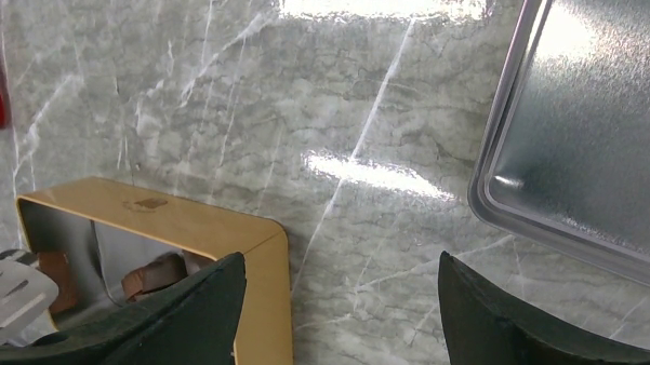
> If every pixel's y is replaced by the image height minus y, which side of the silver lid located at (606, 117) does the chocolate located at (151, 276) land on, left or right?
left
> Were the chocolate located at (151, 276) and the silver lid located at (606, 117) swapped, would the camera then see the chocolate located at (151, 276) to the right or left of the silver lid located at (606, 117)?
right
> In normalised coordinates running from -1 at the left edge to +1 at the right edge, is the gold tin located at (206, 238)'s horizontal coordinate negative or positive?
negative
